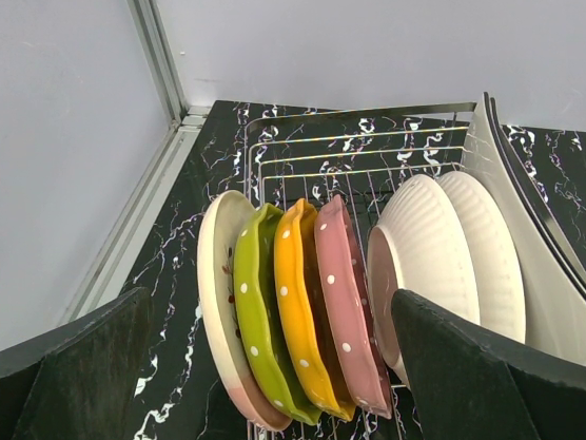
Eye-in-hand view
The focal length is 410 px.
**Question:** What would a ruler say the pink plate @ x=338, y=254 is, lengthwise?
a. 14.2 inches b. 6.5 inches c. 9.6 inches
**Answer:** b. 6.5 inches

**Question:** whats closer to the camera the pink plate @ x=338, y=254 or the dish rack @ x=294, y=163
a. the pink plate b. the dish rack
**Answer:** a. the pink plate

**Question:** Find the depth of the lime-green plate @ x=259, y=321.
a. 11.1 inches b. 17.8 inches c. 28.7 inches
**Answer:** a. 11.1 inches

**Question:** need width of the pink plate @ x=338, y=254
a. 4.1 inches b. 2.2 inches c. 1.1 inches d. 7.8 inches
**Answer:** c. 1.1 inches

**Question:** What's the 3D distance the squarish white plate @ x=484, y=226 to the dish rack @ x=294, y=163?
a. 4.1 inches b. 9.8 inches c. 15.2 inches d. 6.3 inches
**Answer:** c. 15.2 inches

